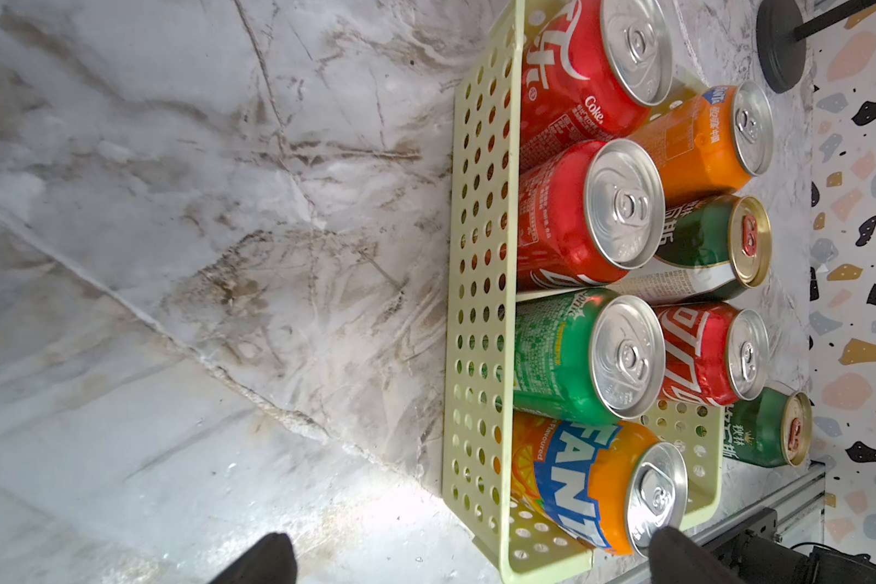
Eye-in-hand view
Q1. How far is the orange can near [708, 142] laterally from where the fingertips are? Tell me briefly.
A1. It's 14.1 centimeters right.

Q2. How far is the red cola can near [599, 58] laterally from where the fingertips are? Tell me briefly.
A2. It's 5.8 centimeters right.

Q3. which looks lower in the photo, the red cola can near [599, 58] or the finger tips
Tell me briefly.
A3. In the photo, the finger tips appear lower than the red cola can near [599, 58].

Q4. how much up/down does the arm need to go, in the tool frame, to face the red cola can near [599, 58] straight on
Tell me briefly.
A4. The red cola can near [599, 58] is 11.9 centimeters up.

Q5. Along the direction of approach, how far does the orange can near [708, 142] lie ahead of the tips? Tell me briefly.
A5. The orange can near [708, 142] is 18.2 centimeters ahead.

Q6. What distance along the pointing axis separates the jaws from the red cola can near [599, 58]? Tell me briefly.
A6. 14.1 centimeters more.

